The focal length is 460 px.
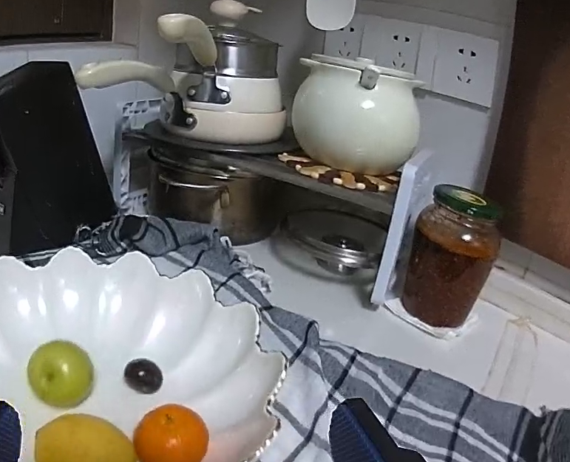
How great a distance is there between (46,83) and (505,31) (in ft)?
1.819

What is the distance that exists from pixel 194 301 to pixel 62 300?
118 millimetres

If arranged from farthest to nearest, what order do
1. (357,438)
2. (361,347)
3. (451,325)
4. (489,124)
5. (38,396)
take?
1. (489,124)
2. (451,325)
3. (361,347)
4. (38,396)
5. (357,438)

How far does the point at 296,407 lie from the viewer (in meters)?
0.345

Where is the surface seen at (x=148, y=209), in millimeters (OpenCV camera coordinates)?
(-191, -31, 626)

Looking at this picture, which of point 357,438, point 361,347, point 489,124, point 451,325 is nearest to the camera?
point 357,438

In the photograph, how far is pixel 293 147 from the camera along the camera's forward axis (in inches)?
23.01

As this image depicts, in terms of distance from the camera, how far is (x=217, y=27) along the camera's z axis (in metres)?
0.550

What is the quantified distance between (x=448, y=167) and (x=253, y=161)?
0.270m

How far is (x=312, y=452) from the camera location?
0.996 feet

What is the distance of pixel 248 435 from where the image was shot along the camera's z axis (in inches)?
10.12

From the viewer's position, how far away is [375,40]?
60.4 centimetres

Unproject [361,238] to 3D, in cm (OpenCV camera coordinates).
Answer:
(9.8, 0.8, 58.2)

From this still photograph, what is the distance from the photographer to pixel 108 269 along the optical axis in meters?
0.381

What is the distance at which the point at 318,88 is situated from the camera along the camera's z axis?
51.5 centimetres

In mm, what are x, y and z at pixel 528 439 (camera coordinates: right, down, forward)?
(231, 173, 339)

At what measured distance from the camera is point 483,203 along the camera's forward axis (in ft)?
1.563

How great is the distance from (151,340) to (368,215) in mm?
394

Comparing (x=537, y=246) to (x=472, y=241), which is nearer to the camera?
(x=472, y=241)

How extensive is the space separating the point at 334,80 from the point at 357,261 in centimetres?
20.7

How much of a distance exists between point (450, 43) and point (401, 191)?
0.258 metres

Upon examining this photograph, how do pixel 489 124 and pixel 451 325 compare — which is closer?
pixel 451 325
